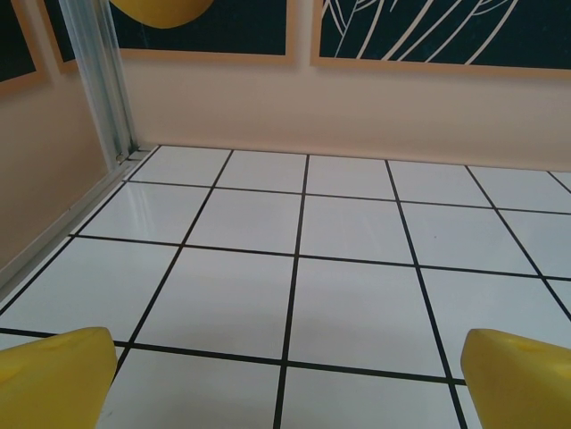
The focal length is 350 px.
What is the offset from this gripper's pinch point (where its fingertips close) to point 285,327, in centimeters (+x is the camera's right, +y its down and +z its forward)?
(0.0, 4.1, 14.5)

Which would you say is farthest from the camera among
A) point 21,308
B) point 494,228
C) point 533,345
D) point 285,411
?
point 494,228

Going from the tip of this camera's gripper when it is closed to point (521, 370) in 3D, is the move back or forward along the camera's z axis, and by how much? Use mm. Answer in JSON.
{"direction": "back", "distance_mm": 22}

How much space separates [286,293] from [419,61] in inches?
13.09

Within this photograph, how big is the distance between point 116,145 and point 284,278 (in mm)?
351

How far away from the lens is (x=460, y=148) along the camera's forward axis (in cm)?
46.9

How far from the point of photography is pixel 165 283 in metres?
0.269

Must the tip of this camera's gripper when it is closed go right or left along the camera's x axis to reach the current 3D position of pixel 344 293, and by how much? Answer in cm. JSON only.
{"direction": "right", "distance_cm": 4.4}

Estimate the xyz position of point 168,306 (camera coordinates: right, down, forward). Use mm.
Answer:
(-83, 64, 252)

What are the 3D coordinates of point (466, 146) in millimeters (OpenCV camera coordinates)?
(243, -94, 467)

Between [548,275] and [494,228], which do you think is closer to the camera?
[548,275]

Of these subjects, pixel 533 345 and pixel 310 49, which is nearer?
pixel 533 345

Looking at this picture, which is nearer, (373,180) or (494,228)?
(494,228)

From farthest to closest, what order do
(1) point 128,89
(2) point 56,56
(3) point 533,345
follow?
(1) point 128,89
(2) point 56,56
(3) point 533,345

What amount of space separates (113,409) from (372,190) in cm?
30.6

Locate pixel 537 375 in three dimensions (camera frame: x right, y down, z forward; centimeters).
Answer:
(4.9, 3.1, 6.8)

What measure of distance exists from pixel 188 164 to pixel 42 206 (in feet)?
0.529

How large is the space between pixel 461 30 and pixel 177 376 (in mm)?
450

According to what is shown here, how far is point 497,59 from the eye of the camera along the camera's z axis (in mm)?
411

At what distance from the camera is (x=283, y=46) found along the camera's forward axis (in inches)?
16.93

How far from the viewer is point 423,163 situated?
1.469ft

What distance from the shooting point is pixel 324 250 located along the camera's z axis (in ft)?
1.004

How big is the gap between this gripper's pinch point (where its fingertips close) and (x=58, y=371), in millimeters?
53

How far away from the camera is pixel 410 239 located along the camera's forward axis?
0.322 meters

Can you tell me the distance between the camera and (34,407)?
2.63 inches

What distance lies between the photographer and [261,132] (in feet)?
1.614

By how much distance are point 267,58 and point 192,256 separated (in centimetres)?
27.8
